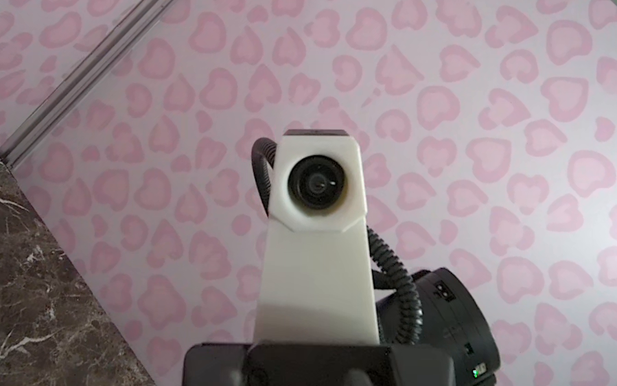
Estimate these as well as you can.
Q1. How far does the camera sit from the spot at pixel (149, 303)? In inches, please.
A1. 33.2 in or so.

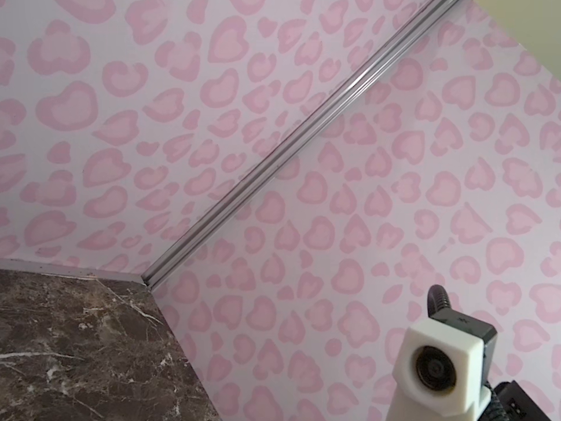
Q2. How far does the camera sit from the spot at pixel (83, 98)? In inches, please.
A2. 21.7 in or so.

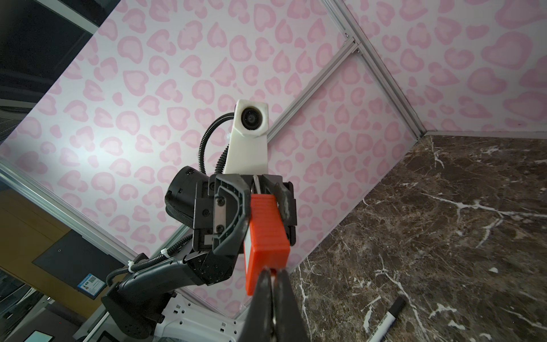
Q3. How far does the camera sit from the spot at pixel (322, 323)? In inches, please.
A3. 19.3 in or so.

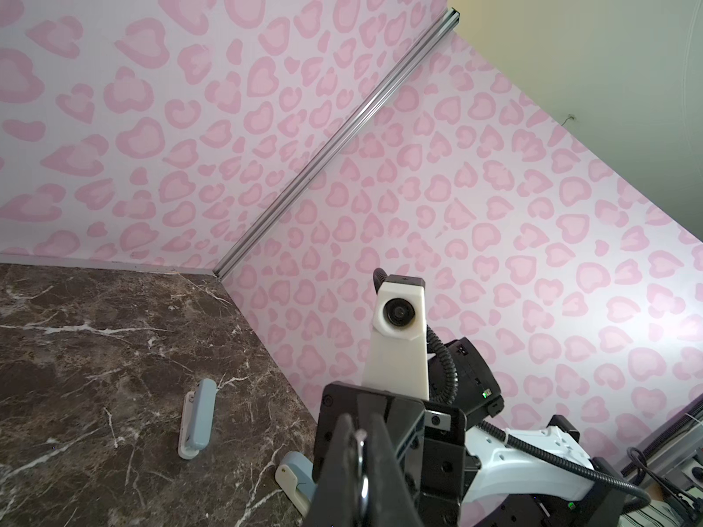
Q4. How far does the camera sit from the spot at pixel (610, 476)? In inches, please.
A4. 13.1 in or so.

